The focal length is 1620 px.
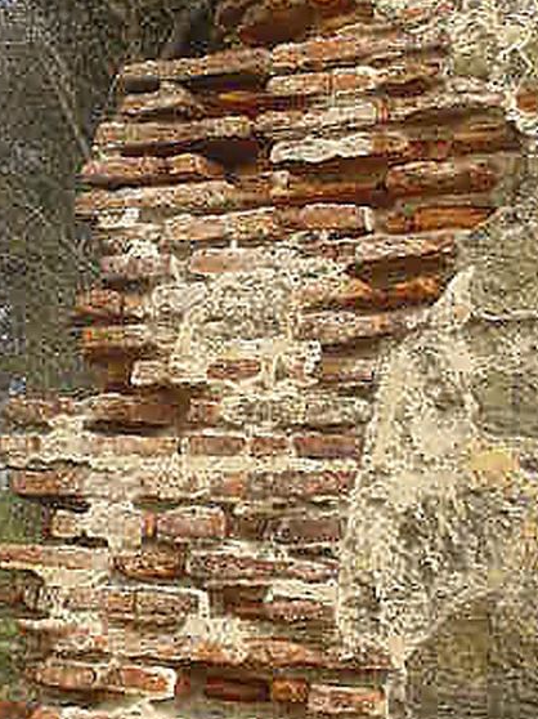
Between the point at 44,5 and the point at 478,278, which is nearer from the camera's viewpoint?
the point at 478,278

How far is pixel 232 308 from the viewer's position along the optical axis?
3398 millimetres

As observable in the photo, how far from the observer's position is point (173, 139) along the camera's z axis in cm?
359

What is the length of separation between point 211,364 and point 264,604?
1.67 ft

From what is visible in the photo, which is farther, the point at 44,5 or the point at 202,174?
the point at 44,5

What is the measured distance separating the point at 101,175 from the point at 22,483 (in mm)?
706

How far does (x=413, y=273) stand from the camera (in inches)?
131

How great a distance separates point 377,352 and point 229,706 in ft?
2.51

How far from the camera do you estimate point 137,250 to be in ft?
11.6

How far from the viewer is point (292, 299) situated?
3362 mm

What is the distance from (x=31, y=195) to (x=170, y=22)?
3.38ft

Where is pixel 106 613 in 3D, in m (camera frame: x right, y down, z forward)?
(-0.33, 0.52, 3.34)

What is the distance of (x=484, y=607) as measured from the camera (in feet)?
10.2

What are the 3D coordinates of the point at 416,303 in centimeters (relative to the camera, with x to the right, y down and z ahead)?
(30, -11, 330)

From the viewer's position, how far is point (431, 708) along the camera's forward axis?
3.12 m

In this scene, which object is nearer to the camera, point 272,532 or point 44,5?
point 272,532

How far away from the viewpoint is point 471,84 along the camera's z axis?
334cm

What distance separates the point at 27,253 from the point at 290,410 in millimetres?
3676

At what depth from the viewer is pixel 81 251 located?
652 cm

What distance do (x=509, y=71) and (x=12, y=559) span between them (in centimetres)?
145

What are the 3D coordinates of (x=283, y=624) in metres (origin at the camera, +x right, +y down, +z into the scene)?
(0.03, 0.52, 3.22)
